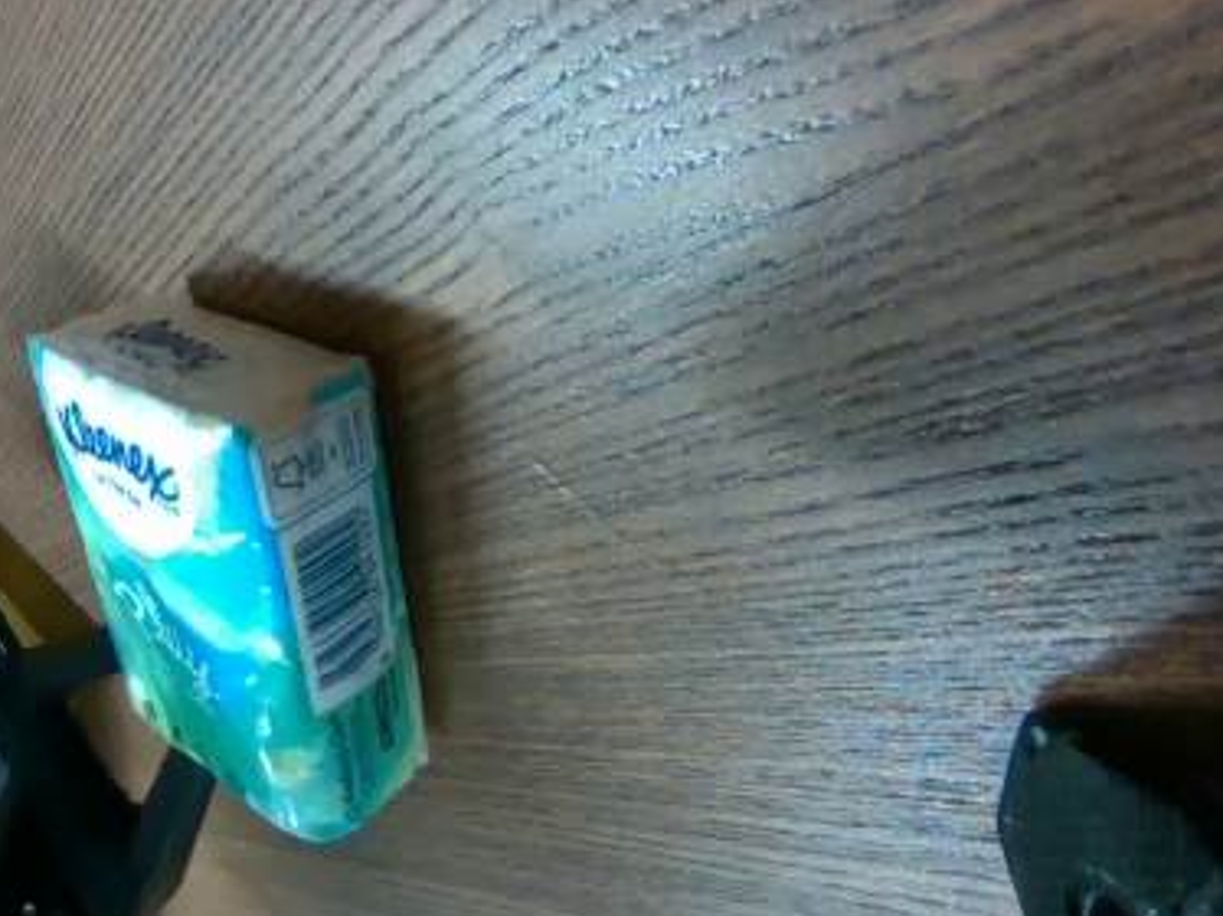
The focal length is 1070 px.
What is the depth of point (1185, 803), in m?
0.07
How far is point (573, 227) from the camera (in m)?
0.11
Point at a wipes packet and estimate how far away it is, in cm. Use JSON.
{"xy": [214, 420], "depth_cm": 12.3}
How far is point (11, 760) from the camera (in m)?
0.22
